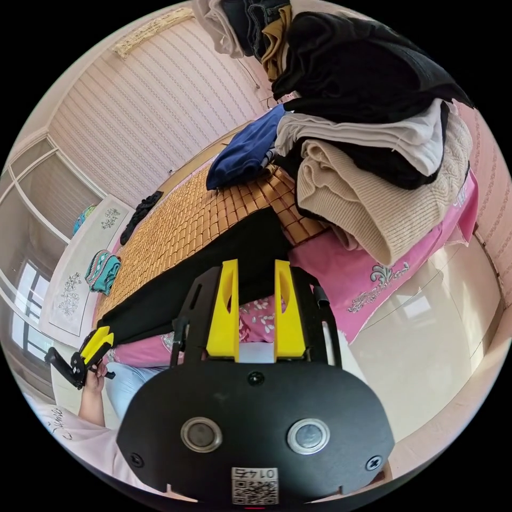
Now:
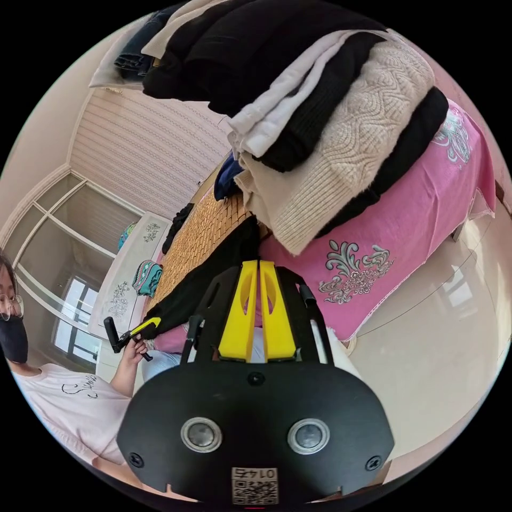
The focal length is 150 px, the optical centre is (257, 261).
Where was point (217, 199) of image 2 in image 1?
[208, 189]
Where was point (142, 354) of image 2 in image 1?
[104, 376]
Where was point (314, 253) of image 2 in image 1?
[364, 265]
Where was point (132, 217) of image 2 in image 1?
[92, 199]
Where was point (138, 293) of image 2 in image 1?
[92, 288]
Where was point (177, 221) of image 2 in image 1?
[141, 209]
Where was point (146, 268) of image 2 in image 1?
[102, 259]
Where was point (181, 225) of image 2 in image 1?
[145, 213]
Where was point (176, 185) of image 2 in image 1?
[145, 169]
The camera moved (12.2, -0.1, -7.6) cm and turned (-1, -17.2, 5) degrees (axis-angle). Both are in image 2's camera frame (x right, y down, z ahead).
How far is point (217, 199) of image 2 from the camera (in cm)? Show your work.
Match in image 1: (208, 189)
Lens distortion: too large to triangulate
Depth by eye ≈ 57.3 cm
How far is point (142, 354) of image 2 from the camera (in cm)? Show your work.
Match in image 1: (104, 376)
Lens distortion: too large to triangulate
Depth by eye ≈ 42.5 cm
